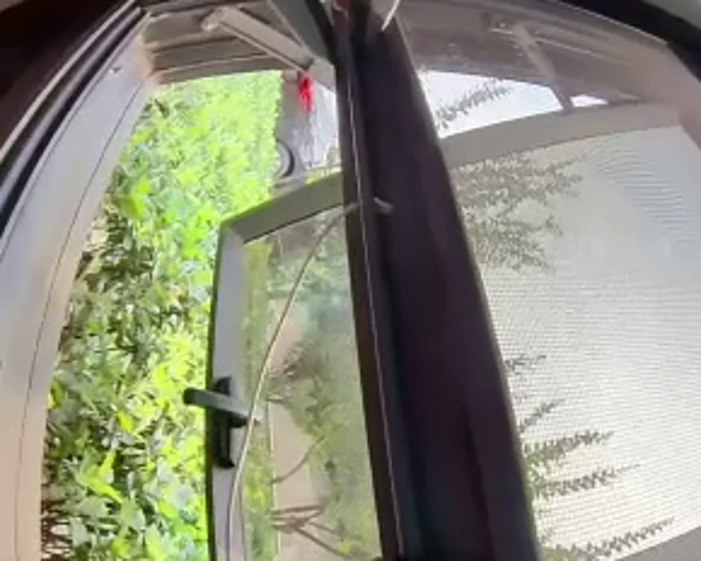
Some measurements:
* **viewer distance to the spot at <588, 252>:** 15.7in
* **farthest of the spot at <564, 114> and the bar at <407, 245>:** the spot at <564, 114>
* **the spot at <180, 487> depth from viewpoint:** 19.4in
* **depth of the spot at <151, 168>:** 25.3in
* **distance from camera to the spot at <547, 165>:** 19.0in
